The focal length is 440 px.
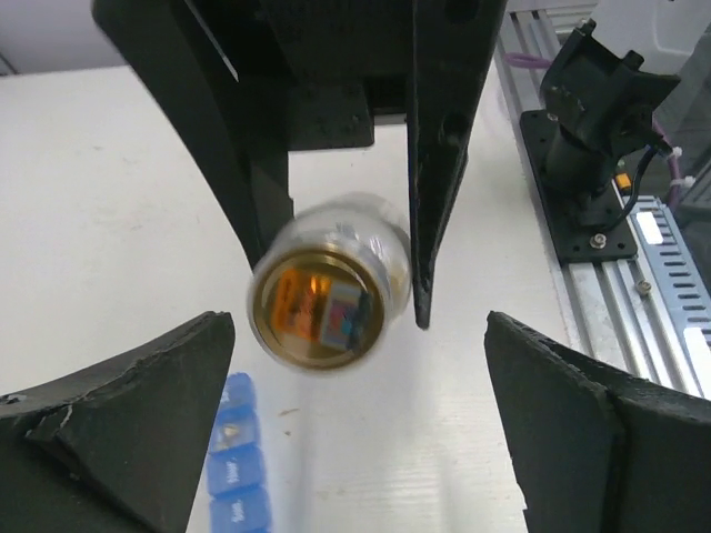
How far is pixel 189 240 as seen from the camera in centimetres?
44.7

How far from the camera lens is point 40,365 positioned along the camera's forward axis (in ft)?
1.284

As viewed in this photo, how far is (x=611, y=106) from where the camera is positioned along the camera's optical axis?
1.042 feet

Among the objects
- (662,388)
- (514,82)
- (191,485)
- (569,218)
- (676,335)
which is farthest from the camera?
(514,82)

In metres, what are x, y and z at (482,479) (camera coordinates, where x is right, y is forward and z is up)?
(0.092, 0.314, -0.151)

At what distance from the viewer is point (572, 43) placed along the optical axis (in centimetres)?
33.5

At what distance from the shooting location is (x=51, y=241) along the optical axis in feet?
1.522

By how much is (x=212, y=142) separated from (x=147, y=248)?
35.8cm

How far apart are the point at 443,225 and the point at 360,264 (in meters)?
0.048

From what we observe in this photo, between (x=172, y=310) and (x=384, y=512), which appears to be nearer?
(x=384, y=512)

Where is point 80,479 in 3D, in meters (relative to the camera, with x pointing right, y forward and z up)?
(-0.045, 0.071, -0.034)

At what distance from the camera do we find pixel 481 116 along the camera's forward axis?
1.648 ft

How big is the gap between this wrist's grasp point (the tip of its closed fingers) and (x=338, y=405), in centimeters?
22.1

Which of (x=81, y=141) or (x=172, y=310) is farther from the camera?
(x=81, y=141)

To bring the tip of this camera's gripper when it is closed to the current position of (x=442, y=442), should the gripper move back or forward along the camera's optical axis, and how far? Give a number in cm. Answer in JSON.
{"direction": "forward", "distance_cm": 18.0}

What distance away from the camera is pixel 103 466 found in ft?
0.253

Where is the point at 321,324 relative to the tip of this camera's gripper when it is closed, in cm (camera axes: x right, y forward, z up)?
(-0.9, -3.2, 0.3)

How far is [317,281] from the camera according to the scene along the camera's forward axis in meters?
0.116

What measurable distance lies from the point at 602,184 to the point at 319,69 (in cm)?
36.7

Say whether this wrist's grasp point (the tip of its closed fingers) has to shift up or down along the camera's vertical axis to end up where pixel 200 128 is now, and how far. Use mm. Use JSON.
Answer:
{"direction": "up", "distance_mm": 61}

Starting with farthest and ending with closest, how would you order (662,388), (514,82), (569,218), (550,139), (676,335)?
(514,82) → (550,139) → (569,218) → (676,335) → (662,388)

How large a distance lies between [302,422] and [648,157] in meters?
0.381

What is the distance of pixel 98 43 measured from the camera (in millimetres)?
634

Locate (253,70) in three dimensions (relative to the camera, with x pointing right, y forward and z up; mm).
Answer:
(-34, 144, 67)

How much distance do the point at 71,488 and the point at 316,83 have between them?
0.129 metres

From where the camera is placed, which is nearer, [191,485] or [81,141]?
[191,485]

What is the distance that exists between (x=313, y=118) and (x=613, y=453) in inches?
5.63
